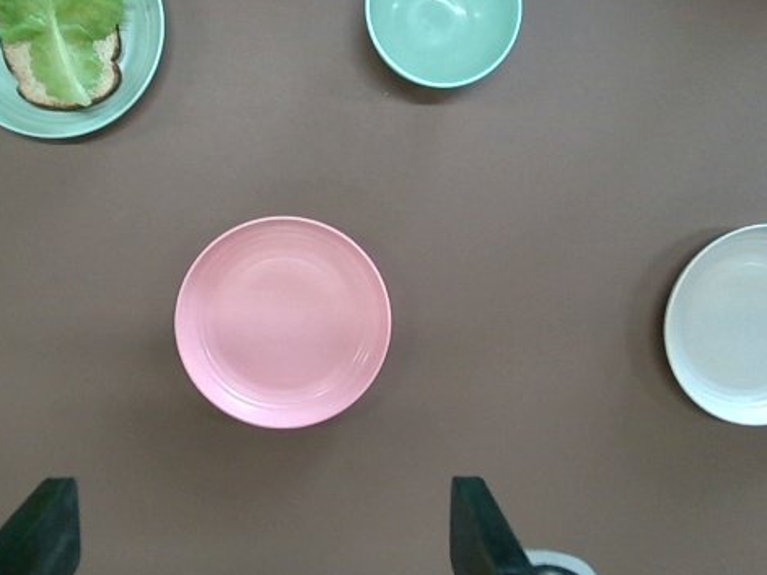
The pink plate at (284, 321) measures 19.9 cm across.
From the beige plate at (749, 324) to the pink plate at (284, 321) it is 45.2 cm.
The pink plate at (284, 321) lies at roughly 60.1 cm from the camera.
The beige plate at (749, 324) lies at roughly 60.8 cm from the camera.
